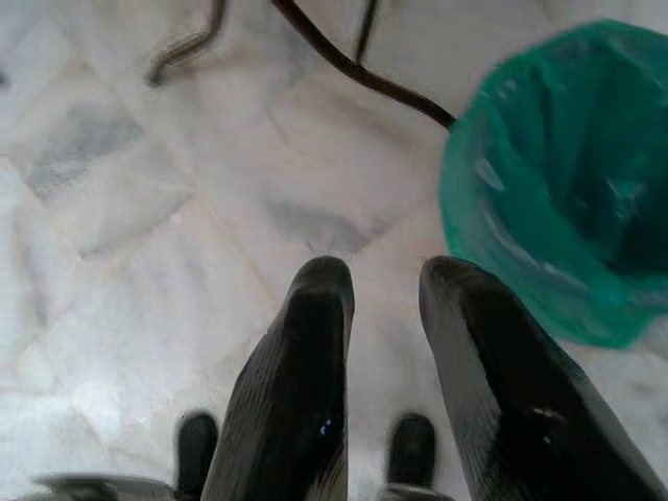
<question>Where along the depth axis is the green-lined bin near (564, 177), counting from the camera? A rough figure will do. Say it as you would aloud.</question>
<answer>Forty-eight centimetres</answer>
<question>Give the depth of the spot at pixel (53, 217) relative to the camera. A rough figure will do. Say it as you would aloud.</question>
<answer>Eighty centimetres</answer>
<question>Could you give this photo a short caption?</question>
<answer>Gripper above a marble-look floor beside a green-lined bin</answer>
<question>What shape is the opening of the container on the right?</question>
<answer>Roughly round</answer>
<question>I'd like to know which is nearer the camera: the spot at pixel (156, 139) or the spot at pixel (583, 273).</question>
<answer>The spot at pixel (583, 273)</answer>
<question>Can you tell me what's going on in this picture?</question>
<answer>The camera looks down past two dark gripper fingers at a pale, marble-look floor with grey patches. On the right is an open container with a green plastic liner, and thin dark bars or tubes cross the top of the view. The gripper isn't holding anything that can be seen.</answer>
